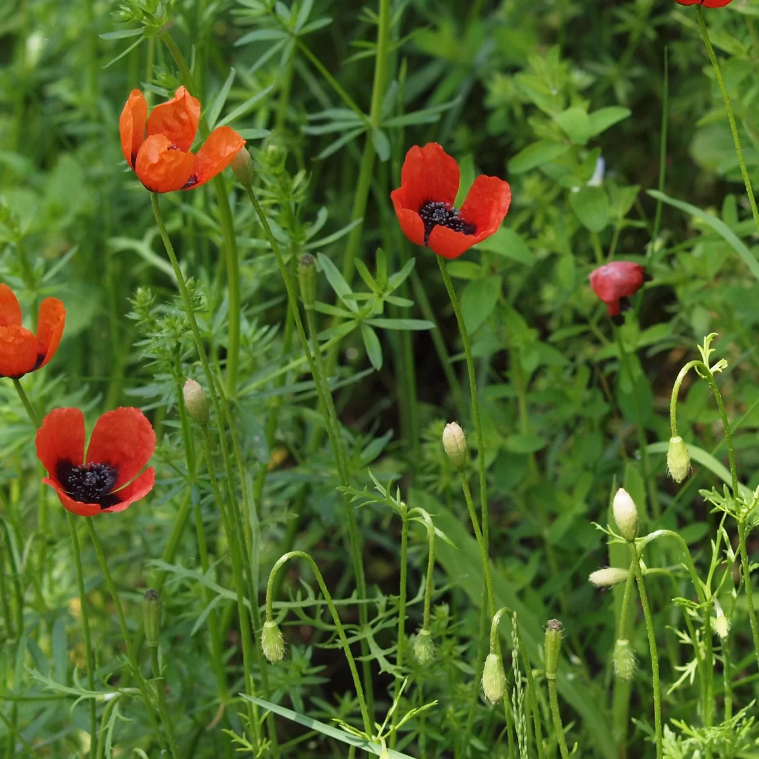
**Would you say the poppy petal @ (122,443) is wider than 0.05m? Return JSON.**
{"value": false}

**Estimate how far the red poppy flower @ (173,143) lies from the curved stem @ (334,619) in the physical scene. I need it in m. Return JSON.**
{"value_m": 0.175}

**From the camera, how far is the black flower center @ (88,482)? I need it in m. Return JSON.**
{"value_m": 0.605}

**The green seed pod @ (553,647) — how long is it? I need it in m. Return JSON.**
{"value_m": 0.019}

